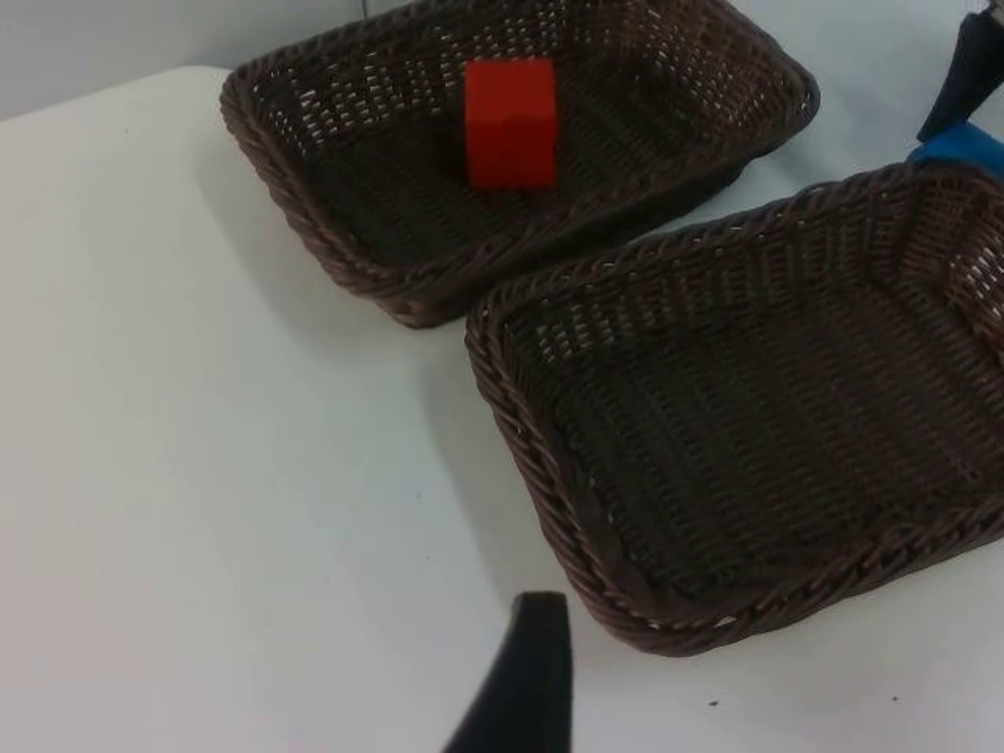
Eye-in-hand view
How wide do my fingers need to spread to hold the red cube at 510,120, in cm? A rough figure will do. 5 centimeters, roughly.
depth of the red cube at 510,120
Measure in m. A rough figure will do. 0.51 meters from the camera.
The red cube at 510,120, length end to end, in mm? Roughly 69 millimeters at its longest.
